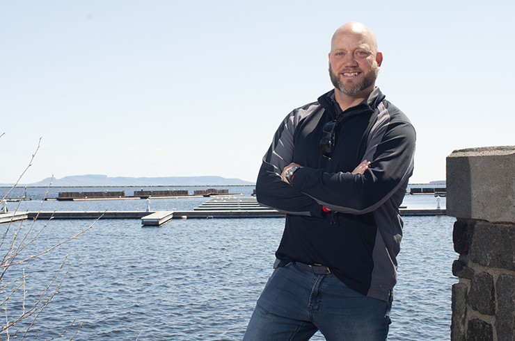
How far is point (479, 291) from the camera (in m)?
2.74
